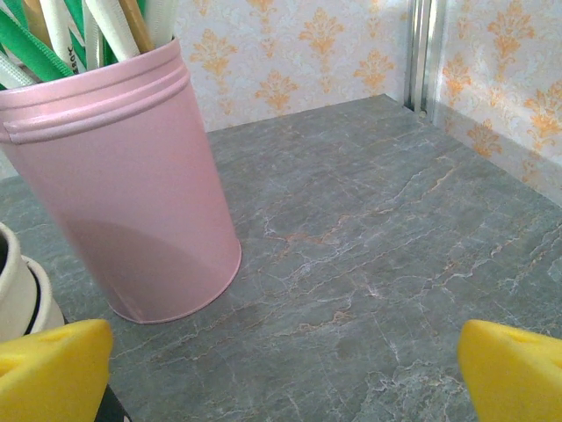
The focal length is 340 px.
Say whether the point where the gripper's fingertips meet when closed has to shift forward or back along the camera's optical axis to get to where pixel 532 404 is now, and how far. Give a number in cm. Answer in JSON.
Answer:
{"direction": "back", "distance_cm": 2.6}

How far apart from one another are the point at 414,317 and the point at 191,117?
175mm

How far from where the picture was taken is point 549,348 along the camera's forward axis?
0.073m

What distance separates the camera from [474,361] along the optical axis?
0.086 metres

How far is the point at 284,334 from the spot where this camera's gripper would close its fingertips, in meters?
0.122

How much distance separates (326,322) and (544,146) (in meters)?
0.300

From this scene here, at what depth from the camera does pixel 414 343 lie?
0.631ft

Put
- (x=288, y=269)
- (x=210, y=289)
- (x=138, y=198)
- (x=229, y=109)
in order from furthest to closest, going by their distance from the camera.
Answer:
(x=229, y=109)
(x=288, y=269)
(x=210, y=289)
(x=138, y=198)

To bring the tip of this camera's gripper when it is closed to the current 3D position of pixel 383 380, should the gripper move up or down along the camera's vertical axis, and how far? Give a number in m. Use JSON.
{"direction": "down", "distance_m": 0.055}

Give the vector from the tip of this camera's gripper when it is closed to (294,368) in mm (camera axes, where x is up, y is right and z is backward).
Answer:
(-54, 5, -97)

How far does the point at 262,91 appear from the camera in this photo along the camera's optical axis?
1.546ft

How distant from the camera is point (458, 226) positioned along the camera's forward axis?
0.263 m

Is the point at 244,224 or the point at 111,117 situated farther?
the point at 244,224

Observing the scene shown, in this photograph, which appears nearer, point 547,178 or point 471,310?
point 471,310

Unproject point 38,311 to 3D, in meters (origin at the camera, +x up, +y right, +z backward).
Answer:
(-0.031, -0.075, -0.103)

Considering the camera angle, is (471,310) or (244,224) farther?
(244,224)

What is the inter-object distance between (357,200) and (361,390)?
6.59 inches

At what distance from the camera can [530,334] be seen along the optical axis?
0.265 feet

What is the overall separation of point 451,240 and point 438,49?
0.321 meters

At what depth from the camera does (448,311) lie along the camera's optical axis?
0.205m

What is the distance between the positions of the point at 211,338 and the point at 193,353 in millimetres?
13

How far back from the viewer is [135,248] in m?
0.191

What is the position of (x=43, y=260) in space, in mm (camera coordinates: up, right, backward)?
(-46, -213, -300)

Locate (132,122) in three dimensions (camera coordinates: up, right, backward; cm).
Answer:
(4.0, -7.1, -15.8)

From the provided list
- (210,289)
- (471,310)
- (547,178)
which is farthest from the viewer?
(547,178)

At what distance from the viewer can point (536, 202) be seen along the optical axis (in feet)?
0.895

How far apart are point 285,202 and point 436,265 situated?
0.461 ft
